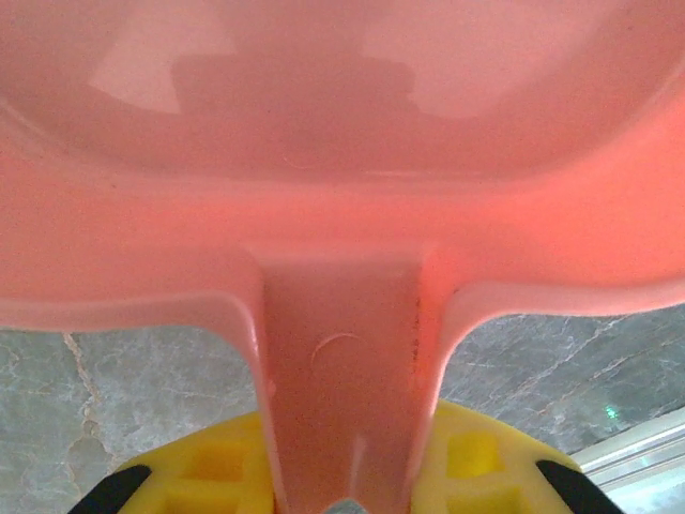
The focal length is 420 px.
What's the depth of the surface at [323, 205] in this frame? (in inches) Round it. approx. 3in
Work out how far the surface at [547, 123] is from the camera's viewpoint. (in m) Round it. approx. 0.08m
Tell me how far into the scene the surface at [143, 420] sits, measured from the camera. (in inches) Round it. approx. 6in
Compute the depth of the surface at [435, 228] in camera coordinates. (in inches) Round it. approx. 3in
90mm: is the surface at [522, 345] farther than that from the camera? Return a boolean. true
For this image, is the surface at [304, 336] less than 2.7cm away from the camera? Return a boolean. false
